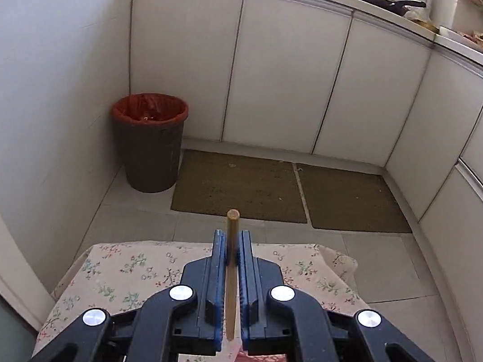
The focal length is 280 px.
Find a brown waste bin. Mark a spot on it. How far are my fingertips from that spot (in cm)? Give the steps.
Where the fingertips would meet: pixel (233, 243), depth ≈ 13.1 cm
Brown waste bin: pixel (149, 146), depth ≈ 86.9 cm
Forward = object depth - fingertip depth = 86.9 - 13.1 = 73.8 cm
Right of the fingertips ≈ -27.2 cm
Down from the fingertips ≈ -11.4 cm
Straight-line distance = √(forward² + right² + down²) = √(73.8² + (-27.2)² + (-11.4)²) = 79.5 cm
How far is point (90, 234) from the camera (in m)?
0.80
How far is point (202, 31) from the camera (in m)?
0.91
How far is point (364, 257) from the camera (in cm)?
88.4
